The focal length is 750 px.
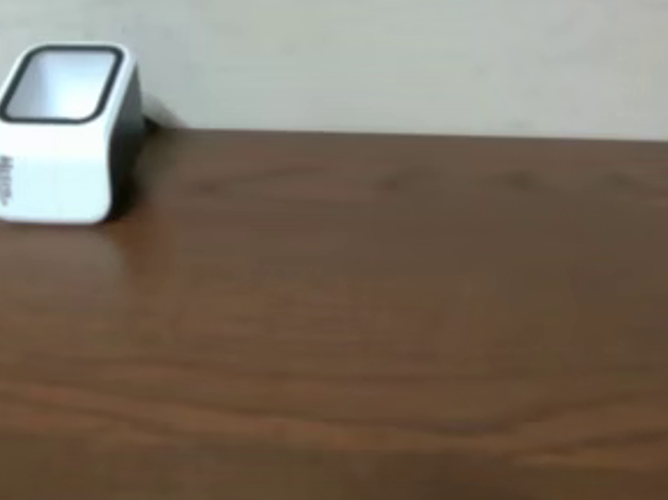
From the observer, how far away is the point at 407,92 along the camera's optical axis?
591 mm

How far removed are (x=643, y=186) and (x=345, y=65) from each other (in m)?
0.238

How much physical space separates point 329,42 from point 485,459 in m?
0.365

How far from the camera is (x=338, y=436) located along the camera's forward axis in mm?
326

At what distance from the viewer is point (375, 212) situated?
50.0 cm

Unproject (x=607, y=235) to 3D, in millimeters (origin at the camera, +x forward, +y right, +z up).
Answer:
(473, 172, 9)

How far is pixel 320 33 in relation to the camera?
22.47 inches

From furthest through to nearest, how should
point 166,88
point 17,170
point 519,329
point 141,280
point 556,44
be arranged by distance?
point 166,88 → point 556,44 → point 17,170 → point 141,280 → point 519,329

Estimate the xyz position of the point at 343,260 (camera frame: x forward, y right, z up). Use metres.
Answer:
(0.449, 0.005, -0.006)

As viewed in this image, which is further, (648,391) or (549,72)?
(549,72)

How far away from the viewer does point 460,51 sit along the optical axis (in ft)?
1.872

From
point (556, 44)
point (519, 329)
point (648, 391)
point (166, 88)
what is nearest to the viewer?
point (648, 391)

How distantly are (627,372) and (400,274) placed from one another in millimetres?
134

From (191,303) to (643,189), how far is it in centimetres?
32.6

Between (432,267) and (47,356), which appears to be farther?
(432,267)

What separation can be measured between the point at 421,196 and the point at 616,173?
0.149 metres

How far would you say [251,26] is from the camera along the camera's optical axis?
0.572 metres

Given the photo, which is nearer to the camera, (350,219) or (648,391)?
(648,391)

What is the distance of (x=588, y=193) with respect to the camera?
0.523 m

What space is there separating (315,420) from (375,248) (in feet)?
0.496

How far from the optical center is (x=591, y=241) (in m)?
0.465

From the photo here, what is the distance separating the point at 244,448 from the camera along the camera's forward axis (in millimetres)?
320

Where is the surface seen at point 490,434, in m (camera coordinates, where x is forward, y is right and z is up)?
(0.328, 0.068, -0.081)
